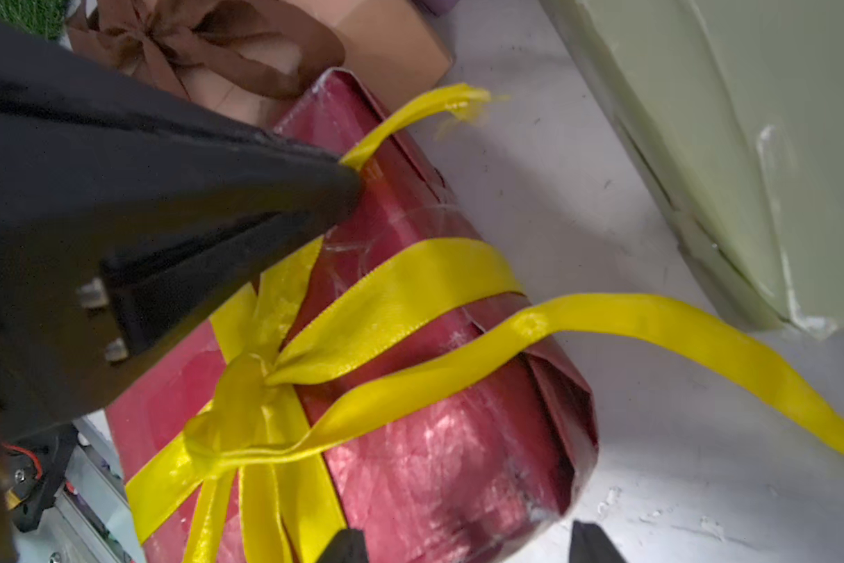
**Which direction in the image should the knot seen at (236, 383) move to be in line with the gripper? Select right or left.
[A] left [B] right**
B

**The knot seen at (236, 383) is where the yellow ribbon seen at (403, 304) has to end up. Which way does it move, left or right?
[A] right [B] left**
B

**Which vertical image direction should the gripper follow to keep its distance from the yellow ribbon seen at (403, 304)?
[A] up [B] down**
B

